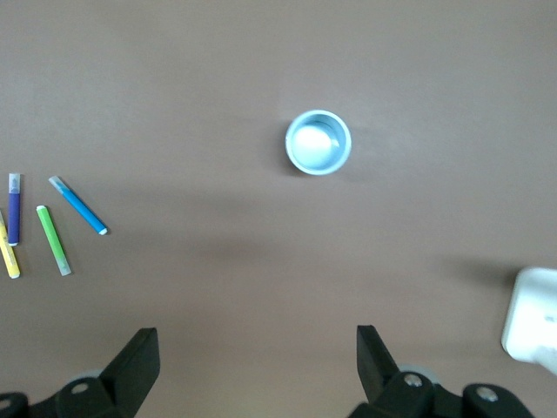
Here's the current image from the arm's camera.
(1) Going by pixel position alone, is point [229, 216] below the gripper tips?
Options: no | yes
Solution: no
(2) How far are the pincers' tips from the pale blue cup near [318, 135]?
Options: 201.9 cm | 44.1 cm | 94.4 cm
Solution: 44.1 cm
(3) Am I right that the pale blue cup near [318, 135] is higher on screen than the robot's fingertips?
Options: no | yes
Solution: yes
